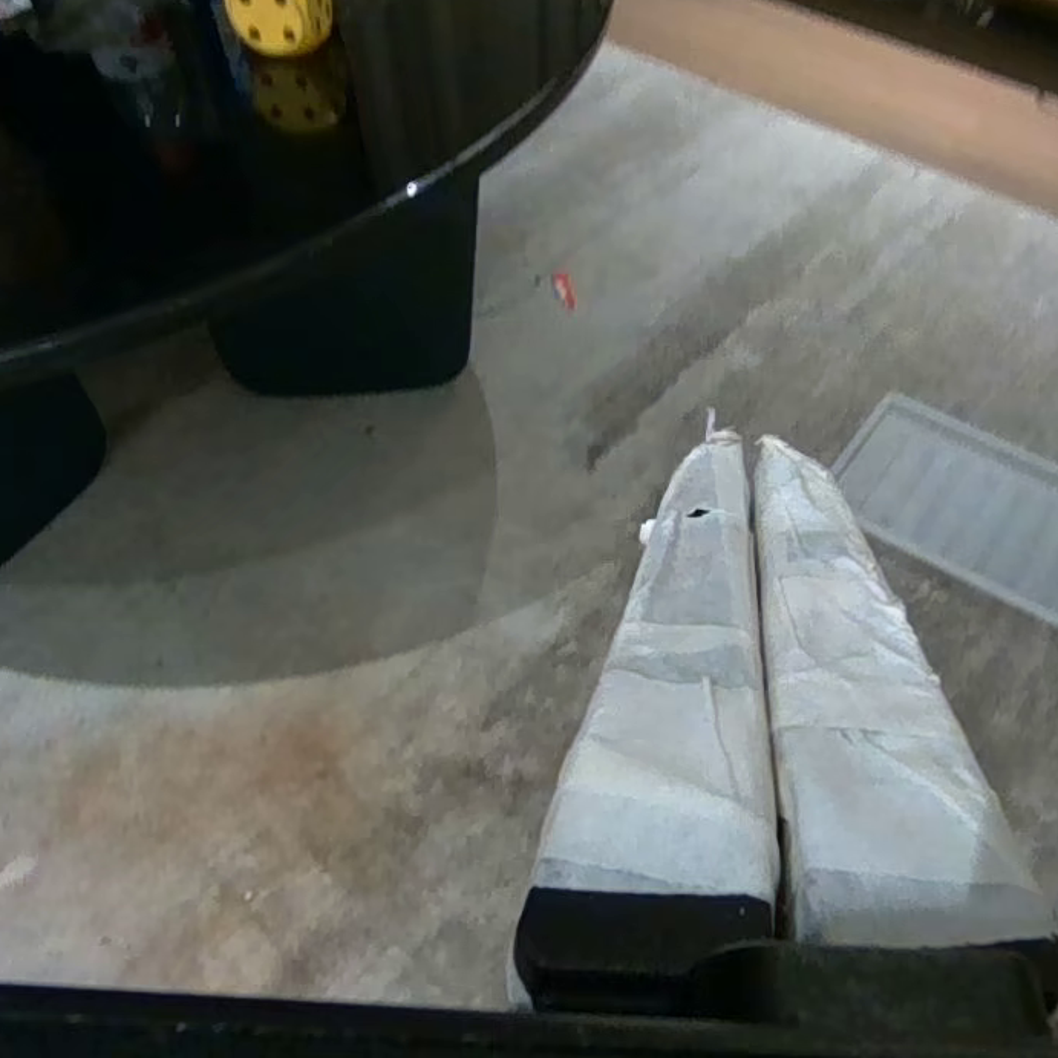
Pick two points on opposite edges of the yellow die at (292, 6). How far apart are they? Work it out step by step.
Real size: about 6.1 cm
Edge pixels: (224, 6), (331, 6)
Apparent size = 331 - 224 = 107 px
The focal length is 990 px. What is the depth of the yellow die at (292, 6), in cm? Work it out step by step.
Depth = focal length * real size / apparent size = 990 * 6.1 / 107 = 56.4 cm
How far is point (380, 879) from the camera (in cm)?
71.5
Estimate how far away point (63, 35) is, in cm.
61.2
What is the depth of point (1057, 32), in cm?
159.4
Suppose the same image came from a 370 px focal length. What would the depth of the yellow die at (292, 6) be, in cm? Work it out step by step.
Depth = focal length * real size / apparent size = 370 * 6.1 / 107 = 21.1 cm
